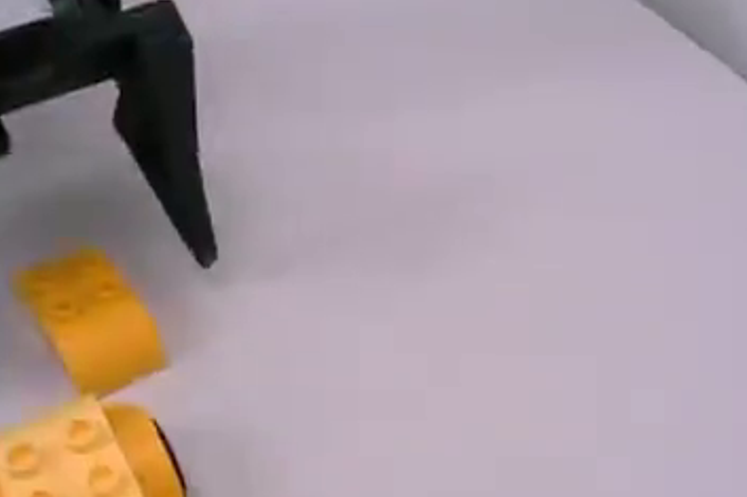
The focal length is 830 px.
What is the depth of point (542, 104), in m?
0.413
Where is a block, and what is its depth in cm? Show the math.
Position in the image: (98, 328)
Edges: (52, 344), (134, 292)
Span in the image = √((134 - 52)² + (344 - 292)²) = 97 px
Physical span ≈ 3.2 cm
Distance from the camera = focal length × physical span / span in the image = 830 × 3.2 / 97 = 27.4 cm
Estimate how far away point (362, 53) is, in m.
0.431
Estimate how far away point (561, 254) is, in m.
0.344
